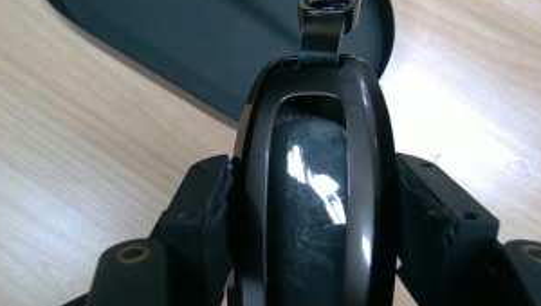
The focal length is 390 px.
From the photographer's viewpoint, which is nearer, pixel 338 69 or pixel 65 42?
pixel 338 69

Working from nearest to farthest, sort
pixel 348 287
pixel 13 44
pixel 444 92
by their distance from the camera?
pixel 348 287 → pixel 444 92 → pixel 13 44

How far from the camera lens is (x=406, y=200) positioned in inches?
3.40

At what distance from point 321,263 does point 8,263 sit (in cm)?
35.4

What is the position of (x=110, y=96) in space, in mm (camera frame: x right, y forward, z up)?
(-132, 328, 47)

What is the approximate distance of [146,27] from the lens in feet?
1.062

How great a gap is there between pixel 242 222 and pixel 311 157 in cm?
2.2

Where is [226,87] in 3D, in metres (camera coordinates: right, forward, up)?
(-0.036, 0.321, 0.053)

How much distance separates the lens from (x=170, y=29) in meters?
0.323

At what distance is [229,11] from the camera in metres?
0.319

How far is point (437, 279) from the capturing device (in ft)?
0.241

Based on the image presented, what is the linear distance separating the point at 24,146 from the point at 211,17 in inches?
7.60

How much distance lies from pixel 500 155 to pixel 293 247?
0.287 metres

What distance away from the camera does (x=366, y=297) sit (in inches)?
3.27

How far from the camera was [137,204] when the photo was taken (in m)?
0.329

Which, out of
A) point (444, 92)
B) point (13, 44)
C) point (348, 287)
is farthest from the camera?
point (13, 44)

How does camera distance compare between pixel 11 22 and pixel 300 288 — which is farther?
pixel 11 22

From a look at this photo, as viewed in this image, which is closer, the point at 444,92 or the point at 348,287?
the point at 348,287

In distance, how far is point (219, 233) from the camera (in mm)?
81

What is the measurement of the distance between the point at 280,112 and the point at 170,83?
0.252m

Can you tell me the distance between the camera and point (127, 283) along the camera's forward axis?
61 millimetres

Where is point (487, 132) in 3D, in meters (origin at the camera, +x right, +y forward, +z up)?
(0.174, 0.310, 0.017)
